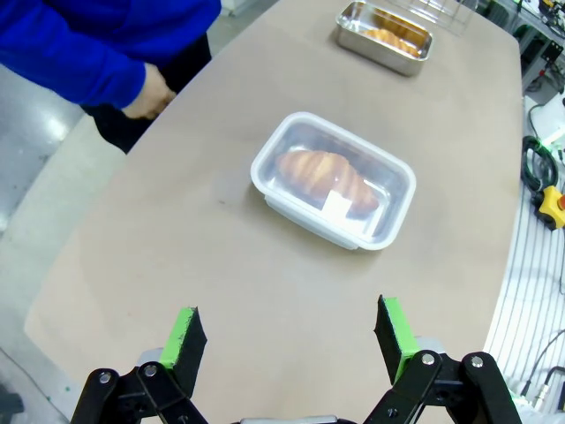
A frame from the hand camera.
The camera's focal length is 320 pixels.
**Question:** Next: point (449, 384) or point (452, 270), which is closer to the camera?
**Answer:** point (449, 384)

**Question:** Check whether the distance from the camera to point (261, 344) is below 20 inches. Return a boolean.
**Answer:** true

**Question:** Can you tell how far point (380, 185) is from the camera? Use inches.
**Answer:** approximately 16.8 inches

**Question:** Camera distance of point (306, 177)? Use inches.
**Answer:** approximately 16.1 inches

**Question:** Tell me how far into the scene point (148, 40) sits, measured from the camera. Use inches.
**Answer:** approximately 17.0 inches

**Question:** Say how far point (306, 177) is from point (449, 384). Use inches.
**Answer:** approximately 13.4 inches

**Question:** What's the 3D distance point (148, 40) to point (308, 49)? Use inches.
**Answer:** approximately 11.3 inches

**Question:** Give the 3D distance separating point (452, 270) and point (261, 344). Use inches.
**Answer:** approximately 11.1 inches

